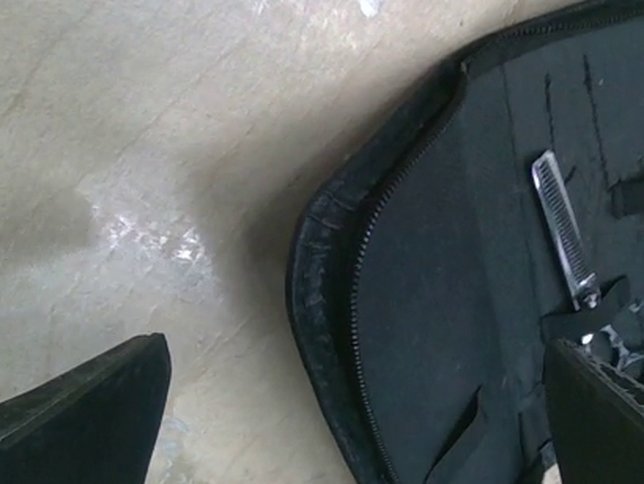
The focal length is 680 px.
Which is nearer to the camera, would you say: pixel (584,254) or pixel (392,16)?
The closer one is pixel (392,16).
Give me the range from the camera to pixel (326,366).
About 7.3 inches.
From this vantage point, how far off is pixel (303,276)?
7.0 inches.
Tell me how far into the scene pixel (355,357) sits, measured from the camera.
Somewhere near 7.3 inches.
